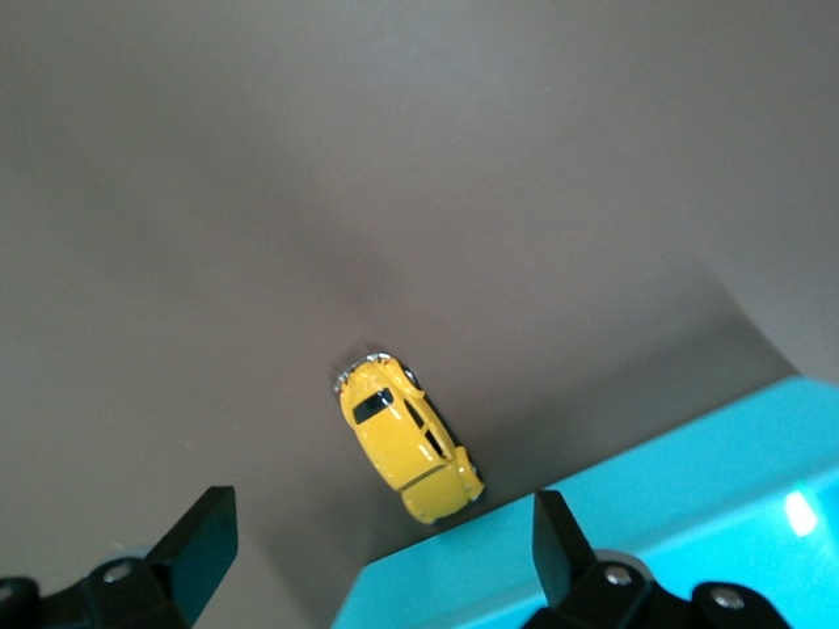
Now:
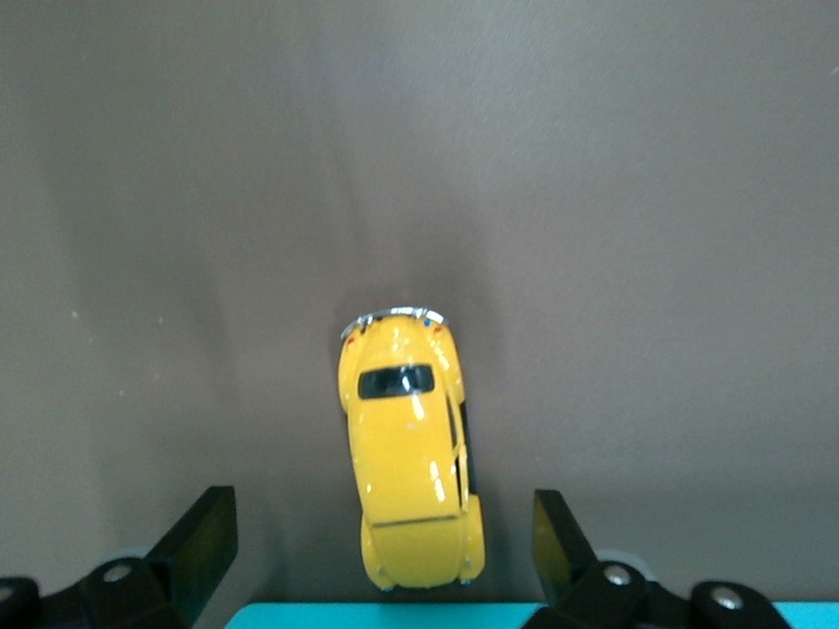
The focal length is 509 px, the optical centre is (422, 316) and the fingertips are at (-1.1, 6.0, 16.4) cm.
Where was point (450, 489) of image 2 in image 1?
[431, 451]
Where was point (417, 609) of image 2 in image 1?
[463, 527]
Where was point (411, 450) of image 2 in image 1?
[399, 439]
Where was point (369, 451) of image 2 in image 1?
[377, 451]
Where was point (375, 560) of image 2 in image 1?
[416, 509]
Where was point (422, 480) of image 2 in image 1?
[414, 453]
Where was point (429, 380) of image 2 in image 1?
[390, 396]
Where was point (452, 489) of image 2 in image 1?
[432, 450]
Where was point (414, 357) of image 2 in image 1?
[380, 385]
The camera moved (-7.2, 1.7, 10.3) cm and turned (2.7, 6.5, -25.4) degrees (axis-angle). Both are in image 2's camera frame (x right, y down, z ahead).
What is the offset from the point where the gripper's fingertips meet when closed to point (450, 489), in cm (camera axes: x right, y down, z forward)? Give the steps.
In image 1: (431, 451)
Lens distortion: small
Without the rotation = (431, 451) rotated by (-2.7, -6.5, 25.4) degrees = (309, 456)
Parallax in x = 309 - 450 = -141 px
Pixels from centre = 309 - 422 = -113 px
Depth = (focal length * move right - pixels from centre * move ahead) / parallax = (509 * (-7.2) - (-113) * 10.3) / (-141) = (-3664.8 - (-1163.9)) / (-141) = -2500.9 / (-141) = 17.7 cm
Right of the camera = (x - centre x) * depth / focal length = (450 - 422) * 17.7 / 509 = 1.0 cm
Down from the camera = (y - centre y) * depth / focal length = (489 - 316) * 17.7 / 509 = 6.0 cm
Offset = (right, down, depth) - fingertips = (1.0, 6.0, 17.7) - (-1.1, 6.0, 16.4) = (2.1, 0.0, 1.3) cm
If I closed now, would that point be between the fingertips? maybe
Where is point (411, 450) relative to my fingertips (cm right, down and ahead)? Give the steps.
In image 1: (399, 439)
Lens distortion: small
Without the rotation = (399, 439) rotated by (-2.7, -6.5, 25.4) degrees = (284, 431)
Parallax in x = 284 - 411 = -127 px
Pixels from centre = 284 - 422 = -138 px
Depth = (focal length * move right - pixels from centre * move ahead) / parallax = (509 * (-7.2) - (-138) * 10.3) / (-127) = (-3664.8 - (-1421.4)) / (-127) = -2243.4 / (-127) = 17.7 cm
Right of the camera = (x - centre x) * depth / focal length = (411 - 422) * 17.7 / 509 = -0.4 cm
Down from the camera = (y - centre y) * depth / focal length = (450 - 316) * 17.7 / 509 = 4.7 cm
Offset = (right, down, depth) - fingertips = (-0.4, 4.7, 17.7) - (-1.1, 6.0, 16.4) = (0.7, -1.3, 1.3) cm
If I closed now, would that point be between the fingertips? maybe
